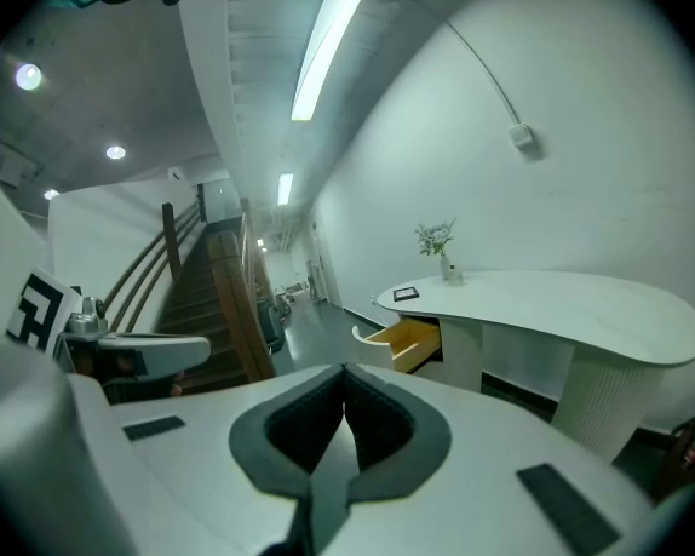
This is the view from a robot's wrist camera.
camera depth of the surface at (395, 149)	116 centimeters
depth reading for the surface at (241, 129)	140 centimeters
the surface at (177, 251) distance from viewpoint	227 centimeters
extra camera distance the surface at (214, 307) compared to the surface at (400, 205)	32 centimeters
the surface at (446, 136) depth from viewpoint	79 centimeters
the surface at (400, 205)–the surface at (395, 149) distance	42 centimeters
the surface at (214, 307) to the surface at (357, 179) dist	195 centimeters
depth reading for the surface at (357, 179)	172 centimeters
